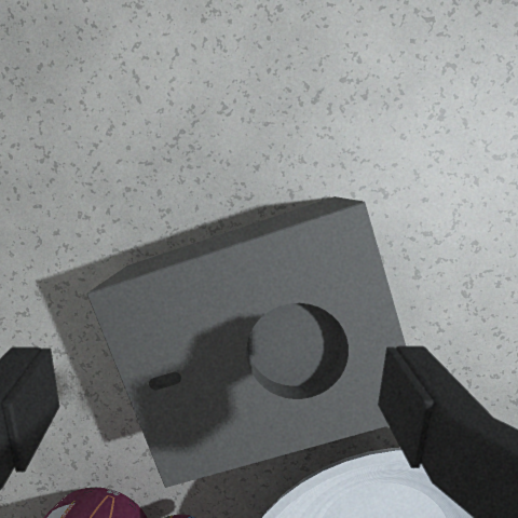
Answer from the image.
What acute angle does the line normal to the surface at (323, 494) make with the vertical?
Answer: 38 deg
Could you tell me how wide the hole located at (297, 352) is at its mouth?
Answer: 1.5 in
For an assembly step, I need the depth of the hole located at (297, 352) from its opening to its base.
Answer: 0.4 in
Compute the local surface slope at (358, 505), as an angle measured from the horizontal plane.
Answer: 0 deg
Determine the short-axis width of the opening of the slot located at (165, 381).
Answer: 0.2 in
